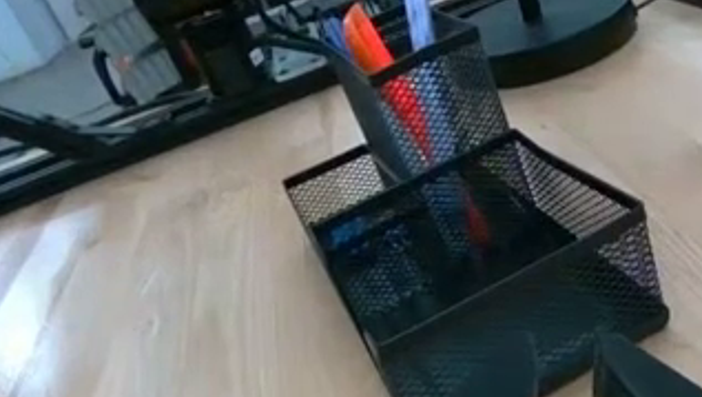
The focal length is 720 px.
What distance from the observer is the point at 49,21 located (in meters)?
5.555

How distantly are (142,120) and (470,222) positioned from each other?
468 mm

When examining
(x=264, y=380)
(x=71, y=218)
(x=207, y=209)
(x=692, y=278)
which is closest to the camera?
(x=692, y=278)

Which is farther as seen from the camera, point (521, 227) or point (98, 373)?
point (98, 373)

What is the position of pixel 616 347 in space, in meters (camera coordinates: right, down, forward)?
(0.036, 0.020, 0.094)

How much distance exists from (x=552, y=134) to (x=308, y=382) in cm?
21.4

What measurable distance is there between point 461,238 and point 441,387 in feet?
0.304

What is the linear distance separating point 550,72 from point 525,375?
442 millimetres

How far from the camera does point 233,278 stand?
42.3cm

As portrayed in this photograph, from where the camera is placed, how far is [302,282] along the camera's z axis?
0.388 metres

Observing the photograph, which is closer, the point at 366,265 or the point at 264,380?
the point at 264,380

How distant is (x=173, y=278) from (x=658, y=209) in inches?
11.12

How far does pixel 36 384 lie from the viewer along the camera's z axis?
0.403 m

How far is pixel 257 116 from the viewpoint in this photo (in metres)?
0.675

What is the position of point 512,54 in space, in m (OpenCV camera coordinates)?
(0.113, -0.101, 0.501)

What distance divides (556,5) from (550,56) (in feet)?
0.280

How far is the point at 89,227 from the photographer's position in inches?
23.08

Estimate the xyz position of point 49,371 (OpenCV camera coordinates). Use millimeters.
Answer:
(-154, 91, 409)

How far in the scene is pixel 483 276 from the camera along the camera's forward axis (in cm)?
31.8

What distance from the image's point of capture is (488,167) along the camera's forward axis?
320 mm

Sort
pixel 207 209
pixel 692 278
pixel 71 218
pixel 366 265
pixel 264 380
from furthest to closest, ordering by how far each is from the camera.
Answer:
pixel 71 218, pixel 207 209, pixel 366 265, pixel 264 380, pixel 692 278

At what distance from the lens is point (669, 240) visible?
0.294 meters

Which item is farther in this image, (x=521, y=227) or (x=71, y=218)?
(x=71, y=218)
